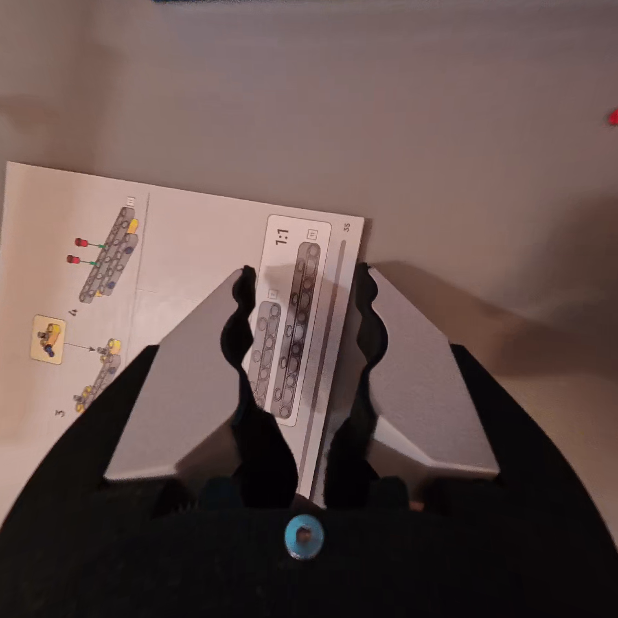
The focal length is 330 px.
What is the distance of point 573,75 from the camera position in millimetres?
140

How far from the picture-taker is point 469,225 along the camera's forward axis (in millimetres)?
150

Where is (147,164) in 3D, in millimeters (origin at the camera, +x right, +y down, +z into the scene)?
(-84, -75, 170)

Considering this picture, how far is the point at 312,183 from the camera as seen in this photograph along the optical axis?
0.16 metres

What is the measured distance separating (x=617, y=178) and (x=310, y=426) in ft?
0.57

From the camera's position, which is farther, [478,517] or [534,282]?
[534,282]

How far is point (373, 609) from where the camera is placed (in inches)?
1.68

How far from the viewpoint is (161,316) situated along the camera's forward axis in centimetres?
17.1

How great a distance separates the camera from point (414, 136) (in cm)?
15.1

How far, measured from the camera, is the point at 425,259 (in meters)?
0.15

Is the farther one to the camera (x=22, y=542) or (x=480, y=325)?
(x=480, y=325)

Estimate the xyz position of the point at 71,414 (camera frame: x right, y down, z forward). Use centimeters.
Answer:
(-13.1, 5.8, 18.1)

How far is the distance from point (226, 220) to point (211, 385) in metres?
0.10

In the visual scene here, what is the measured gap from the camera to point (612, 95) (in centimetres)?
13.9

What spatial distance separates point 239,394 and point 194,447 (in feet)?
0.05

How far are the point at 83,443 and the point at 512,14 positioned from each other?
0.22 meters

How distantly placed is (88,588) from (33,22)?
0.26 m

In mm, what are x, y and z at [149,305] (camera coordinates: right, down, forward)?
(-84, -2, 171)

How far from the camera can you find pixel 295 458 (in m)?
0.16

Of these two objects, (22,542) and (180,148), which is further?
(180,148)

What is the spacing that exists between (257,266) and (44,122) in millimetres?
142
